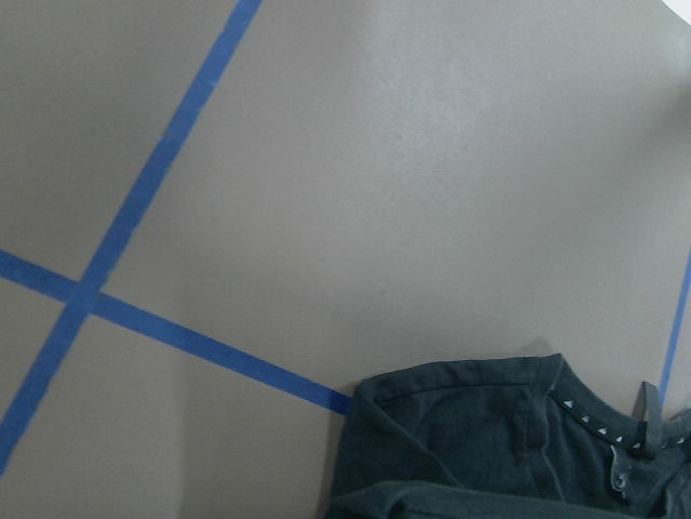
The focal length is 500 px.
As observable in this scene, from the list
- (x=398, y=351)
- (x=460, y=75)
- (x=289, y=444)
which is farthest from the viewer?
(x=460, y=75)

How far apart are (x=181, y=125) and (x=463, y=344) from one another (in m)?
0.201

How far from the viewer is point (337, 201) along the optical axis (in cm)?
27.3

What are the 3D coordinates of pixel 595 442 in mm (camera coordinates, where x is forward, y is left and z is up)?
(352, -175, -126)

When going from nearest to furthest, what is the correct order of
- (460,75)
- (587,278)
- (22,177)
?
(22,177)
(460,75)
(587,278)

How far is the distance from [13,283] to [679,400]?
1.518ft

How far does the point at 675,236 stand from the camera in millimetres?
410

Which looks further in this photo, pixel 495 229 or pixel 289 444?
pixel 495 229

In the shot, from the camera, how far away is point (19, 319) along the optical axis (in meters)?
0.205

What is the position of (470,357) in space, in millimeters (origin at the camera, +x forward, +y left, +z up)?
(309, -76, -58)

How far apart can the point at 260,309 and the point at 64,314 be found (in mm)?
86

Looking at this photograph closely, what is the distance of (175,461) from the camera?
8.99 inches

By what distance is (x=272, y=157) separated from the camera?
0.846 feet

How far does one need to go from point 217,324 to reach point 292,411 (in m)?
0.059

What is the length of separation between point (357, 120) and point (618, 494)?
0.318m

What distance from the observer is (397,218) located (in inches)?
11.42

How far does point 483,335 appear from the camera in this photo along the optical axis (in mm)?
314

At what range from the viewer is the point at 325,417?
0.864 feet

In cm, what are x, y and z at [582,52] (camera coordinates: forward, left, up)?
(37.1, -17.5, 15.5)

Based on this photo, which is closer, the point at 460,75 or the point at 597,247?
the point at 460,75

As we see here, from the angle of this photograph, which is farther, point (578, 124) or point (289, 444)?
point (578, 124)

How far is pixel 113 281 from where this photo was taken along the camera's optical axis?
8.70 inches

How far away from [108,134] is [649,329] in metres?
0.394
